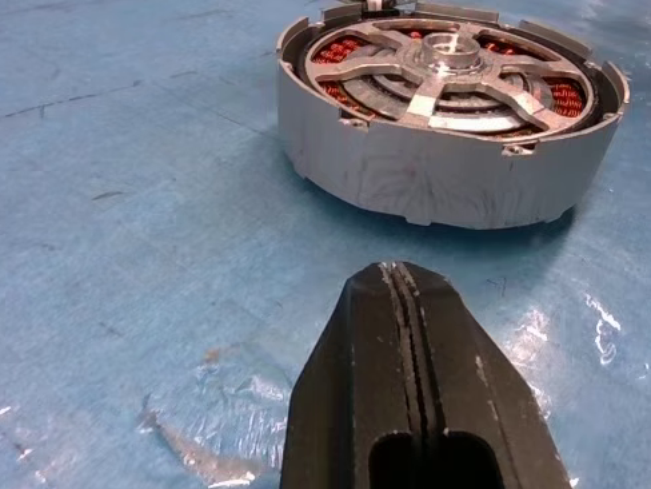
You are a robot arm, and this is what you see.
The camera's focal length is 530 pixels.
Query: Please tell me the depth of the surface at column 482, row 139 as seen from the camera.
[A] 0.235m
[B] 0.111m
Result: [B]
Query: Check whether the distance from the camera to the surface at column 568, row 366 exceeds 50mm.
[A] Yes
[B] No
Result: [A]
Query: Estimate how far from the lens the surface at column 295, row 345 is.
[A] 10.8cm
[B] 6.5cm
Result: [A]
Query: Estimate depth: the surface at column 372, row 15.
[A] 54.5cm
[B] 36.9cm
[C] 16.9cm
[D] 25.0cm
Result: [C]
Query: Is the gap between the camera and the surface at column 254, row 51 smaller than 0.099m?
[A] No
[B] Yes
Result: [A]
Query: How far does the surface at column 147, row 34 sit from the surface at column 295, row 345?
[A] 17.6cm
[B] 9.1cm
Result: [A]
